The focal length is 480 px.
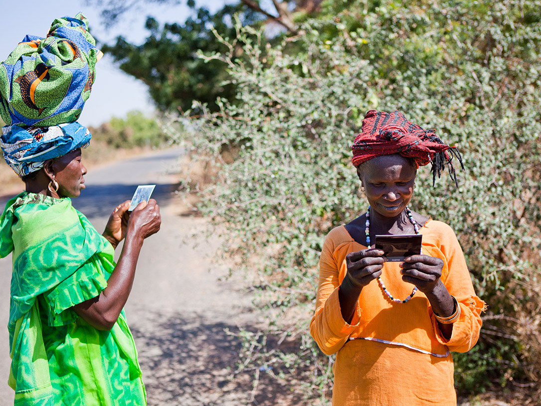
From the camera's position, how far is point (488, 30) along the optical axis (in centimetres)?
375

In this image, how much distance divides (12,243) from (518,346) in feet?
10.9

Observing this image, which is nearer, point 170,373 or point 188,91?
point 170,373

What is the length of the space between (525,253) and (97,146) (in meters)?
33.0

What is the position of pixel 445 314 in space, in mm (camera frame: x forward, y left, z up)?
(1573, -580, -370)

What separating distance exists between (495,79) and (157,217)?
2927 mm

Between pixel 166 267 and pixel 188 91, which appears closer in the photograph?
pixel 166 267

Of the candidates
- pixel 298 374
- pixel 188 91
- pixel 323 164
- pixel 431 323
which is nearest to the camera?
pixel 431 323

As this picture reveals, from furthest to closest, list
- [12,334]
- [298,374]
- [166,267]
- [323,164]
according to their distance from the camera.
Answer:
[166,267] → [298,374] → [323,164] → [12,334]

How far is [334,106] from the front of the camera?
3.53 m

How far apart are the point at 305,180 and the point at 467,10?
2.03 metres

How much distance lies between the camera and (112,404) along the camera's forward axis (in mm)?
1851

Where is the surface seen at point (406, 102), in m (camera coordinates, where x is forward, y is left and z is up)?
(3.48, -1.00, 0.74)

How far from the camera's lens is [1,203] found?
52.7ft

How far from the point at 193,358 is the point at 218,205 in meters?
1.67

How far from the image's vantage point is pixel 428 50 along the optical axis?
3906mm

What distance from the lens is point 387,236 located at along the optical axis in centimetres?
145

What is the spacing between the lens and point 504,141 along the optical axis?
329 centimetres

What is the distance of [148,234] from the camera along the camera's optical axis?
1977 mm

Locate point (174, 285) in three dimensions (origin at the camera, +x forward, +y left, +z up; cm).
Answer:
(677, 135, -116)

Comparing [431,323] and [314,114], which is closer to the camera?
[431,323]

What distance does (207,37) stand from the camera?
10.8m

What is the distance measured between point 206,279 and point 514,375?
4379mm
